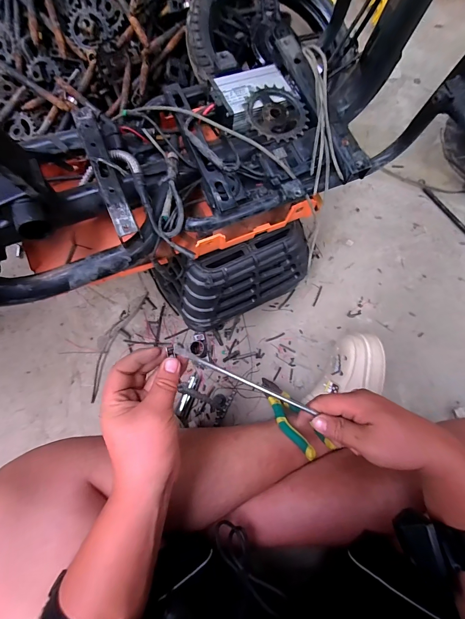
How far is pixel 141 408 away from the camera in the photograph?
28.2 cm

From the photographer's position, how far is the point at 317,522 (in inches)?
16.52

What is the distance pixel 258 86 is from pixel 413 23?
0.18 m

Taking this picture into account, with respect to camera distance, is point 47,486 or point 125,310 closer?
point 47,486

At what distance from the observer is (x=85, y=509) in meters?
0.31

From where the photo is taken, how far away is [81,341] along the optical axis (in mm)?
614

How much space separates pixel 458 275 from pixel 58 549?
33.02 inches

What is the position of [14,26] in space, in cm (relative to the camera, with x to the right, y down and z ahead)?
(-49.7, -64.6, 69.2)

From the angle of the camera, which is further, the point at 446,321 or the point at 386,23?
the point at 446,321

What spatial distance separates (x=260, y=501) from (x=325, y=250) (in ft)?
1.66

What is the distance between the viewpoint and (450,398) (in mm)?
617

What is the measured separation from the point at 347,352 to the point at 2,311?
0.68m

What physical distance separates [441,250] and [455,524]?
59.2 cm

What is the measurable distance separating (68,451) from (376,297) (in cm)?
62.0

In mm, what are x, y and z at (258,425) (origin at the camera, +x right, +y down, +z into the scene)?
(42, 188, 492)

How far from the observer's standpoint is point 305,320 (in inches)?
25.11

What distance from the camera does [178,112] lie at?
0.39m

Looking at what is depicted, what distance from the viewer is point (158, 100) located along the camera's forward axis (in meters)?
0.41

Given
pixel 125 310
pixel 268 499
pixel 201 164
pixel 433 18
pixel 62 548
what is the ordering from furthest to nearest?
pixel 433 18 > pixel 125 310 > pixel 268 499 > pixel 201 164 > pixel 62 548

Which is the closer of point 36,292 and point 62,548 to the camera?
point 62,548

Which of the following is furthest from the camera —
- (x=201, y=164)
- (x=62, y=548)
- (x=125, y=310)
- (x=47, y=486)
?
(x=125, y=310)

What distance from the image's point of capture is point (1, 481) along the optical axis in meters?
0.31

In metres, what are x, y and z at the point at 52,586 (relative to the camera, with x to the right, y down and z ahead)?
(-0.159, 0.246, 0.269)
